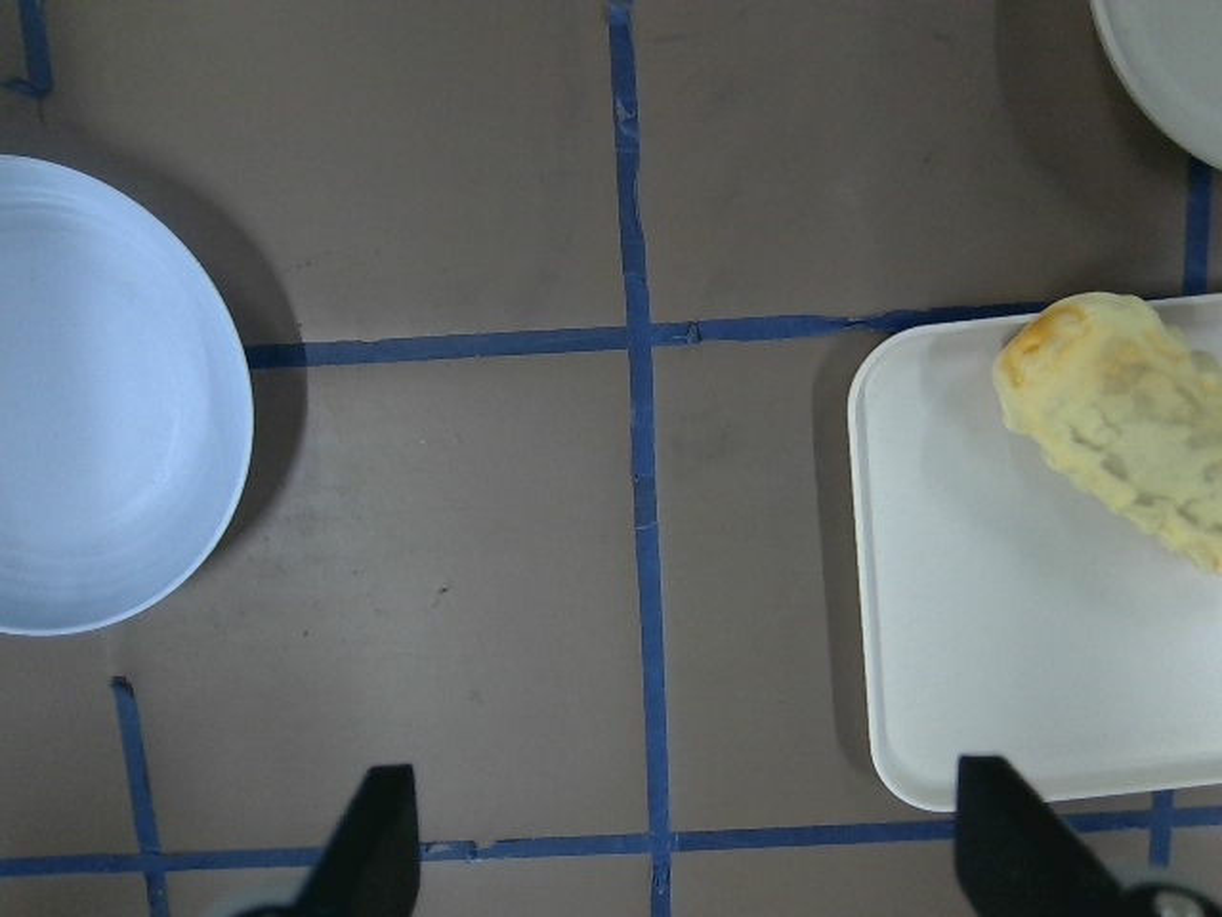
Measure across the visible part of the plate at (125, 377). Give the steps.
Physical size ≈ 17.8 cm
Edges: (126, 197), (126, 616)
Size in the image = 616 − 197 = 419 px
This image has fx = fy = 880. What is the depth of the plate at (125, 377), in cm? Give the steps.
Distance = focal length × physical size ÷ size in the image = 880 × 17.8 ÷ 419 = 37.4 cm
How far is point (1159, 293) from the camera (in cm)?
37.7
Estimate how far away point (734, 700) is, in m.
0.409
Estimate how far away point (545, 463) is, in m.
0.392
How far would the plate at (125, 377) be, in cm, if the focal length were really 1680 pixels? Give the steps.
Distance = focal length × physical size ÷ size in the image = 1680 × 17.8 ÷ 419 = 71.4 cm
